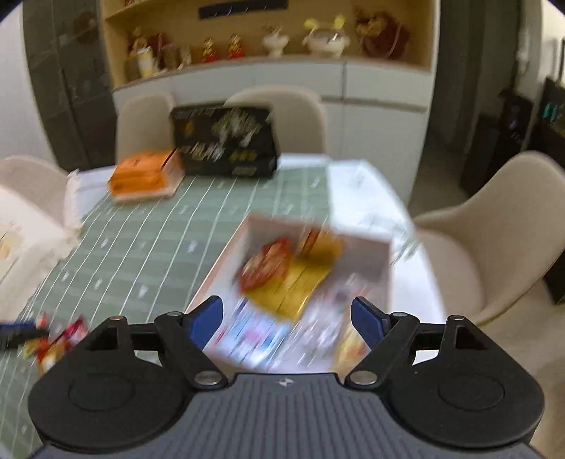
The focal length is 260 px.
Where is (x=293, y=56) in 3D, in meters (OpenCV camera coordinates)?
(0.045, -0.877, 1.050)

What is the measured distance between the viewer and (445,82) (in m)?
2.09

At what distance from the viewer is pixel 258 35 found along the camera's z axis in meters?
1.08

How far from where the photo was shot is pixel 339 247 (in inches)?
12.97

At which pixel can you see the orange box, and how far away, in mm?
(143, 174), 468 mm

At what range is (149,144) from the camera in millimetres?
1151

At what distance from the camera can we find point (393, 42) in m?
1.02

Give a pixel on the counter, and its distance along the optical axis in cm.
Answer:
[148, 239], 41.8 cm

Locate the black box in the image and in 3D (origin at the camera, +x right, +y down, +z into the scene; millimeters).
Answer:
[224, 141], at (-123, -198, 503)

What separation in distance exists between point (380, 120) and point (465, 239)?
0.67 metres

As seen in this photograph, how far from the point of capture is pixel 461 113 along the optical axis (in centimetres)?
205.9

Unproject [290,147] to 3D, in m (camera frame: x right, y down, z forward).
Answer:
(0.020, -0.300, 0.834)

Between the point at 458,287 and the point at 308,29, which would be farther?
the point at 308,29

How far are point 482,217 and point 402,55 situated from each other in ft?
3.25

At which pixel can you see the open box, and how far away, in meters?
(363, 259), 0.330 meters

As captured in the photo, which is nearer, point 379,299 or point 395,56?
point 379,299

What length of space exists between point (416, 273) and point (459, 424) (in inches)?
13.37

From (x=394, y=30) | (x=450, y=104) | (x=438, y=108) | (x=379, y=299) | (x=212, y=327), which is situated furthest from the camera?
(x=438, y=108)

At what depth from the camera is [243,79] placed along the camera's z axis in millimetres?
1045

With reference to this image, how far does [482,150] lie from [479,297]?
58.82 inches

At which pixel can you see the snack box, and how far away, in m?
(385, 254), 0.318 m

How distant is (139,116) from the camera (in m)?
1.09
